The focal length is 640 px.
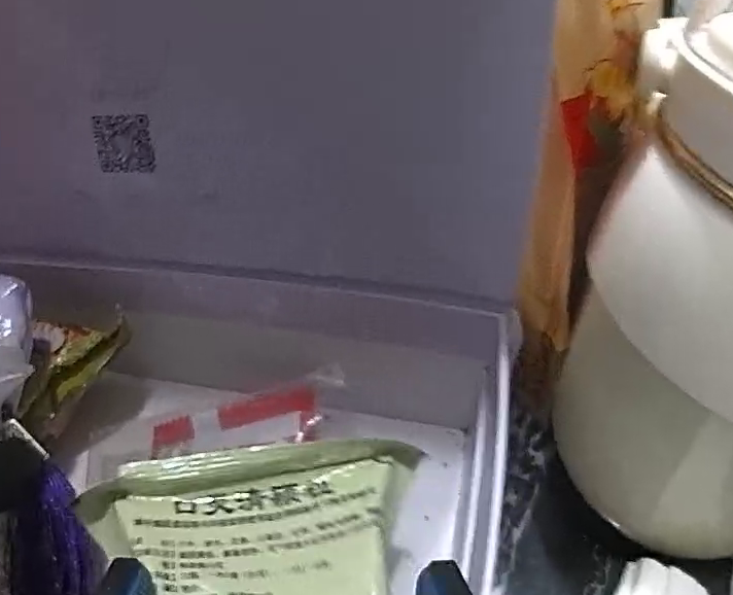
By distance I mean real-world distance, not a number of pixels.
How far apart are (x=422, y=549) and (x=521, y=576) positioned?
0.032 metres

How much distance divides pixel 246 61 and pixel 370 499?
0.107 metres

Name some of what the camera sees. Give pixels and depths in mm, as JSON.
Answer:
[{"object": "green sachet", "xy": [268, 558], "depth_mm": 119}]

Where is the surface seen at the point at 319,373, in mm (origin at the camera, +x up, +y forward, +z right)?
(-24, 204, -15)

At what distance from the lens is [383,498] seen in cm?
13.2

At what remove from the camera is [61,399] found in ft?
0.585

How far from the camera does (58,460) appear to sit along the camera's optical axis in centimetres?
19.6

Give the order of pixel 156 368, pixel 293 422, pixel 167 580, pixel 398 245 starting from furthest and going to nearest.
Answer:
pixel 156 368 > pixel 293 422 > pixel 398 245 > pixel 167 580

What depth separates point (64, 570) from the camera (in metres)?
0.140

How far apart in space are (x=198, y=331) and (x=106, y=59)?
0.308 ft

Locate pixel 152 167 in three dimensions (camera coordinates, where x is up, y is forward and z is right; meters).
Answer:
(0.038, 0.170, -0.059)

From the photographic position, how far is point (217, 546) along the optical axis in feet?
0.395

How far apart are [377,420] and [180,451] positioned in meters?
0.066

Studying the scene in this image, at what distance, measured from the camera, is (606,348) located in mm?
160

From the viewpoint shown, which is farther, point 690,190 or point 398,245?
point 398,245

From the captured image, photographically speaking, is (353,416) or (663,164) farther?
(353,416)

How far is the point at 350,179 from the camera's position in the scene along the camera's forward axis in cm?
16.3

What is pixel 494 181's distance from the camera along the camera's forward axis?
155 mm
